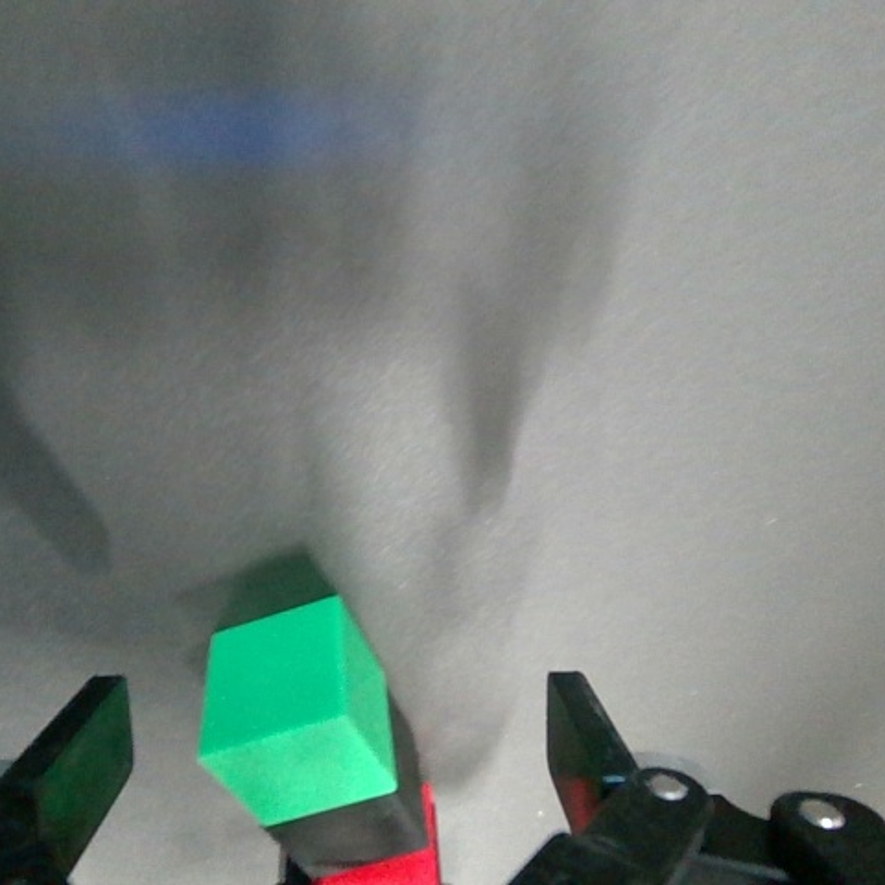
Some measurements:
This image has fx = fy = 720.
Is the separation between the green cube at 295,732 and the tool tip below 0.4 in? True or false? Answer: false
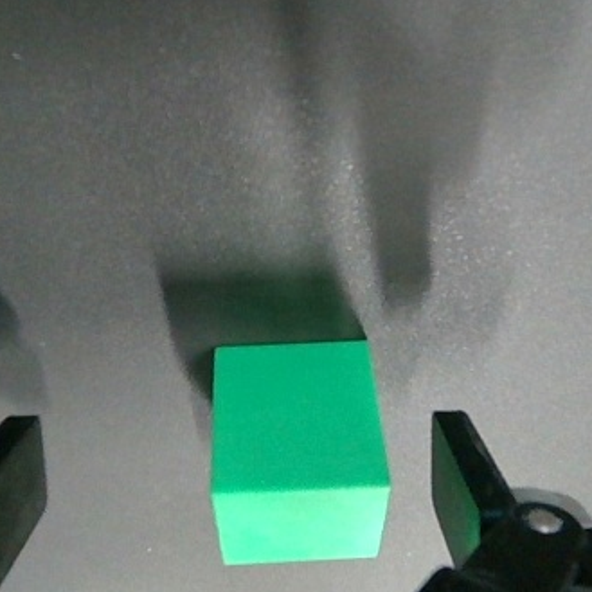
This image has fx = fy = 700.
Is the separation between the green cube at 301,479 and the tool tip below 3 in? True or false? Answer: true
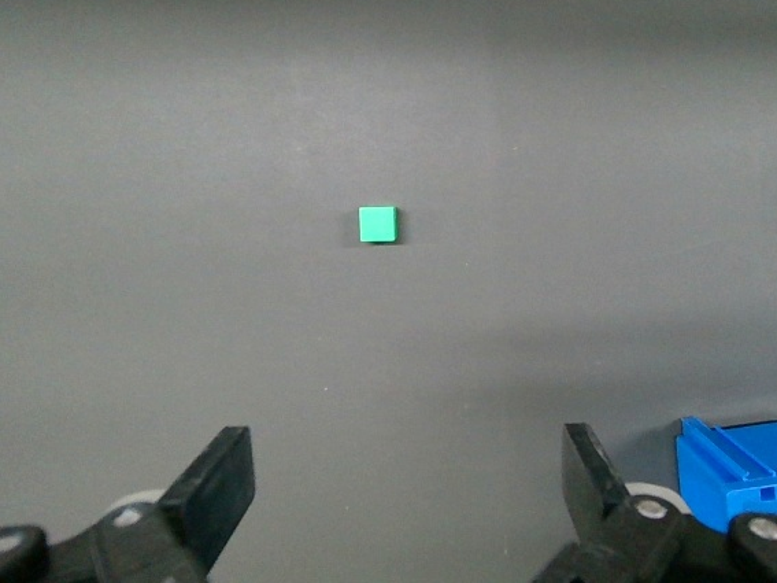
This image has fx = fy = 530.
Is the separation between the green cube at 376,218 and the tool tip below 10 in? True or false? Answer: false
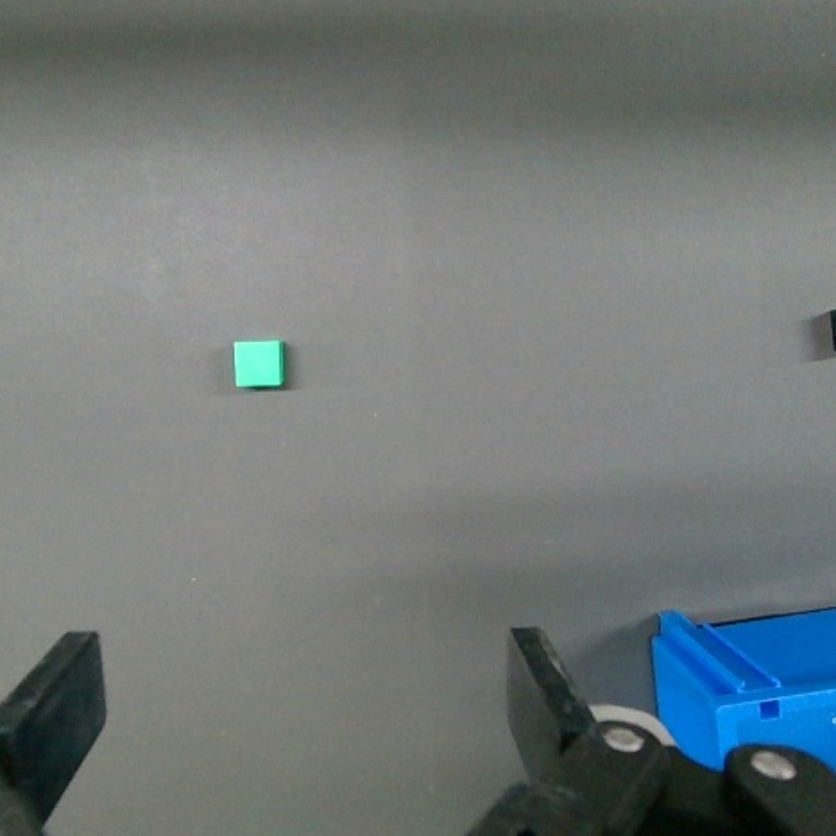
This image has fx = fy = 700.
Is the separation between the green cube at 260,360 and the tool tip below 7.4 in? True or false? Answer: false
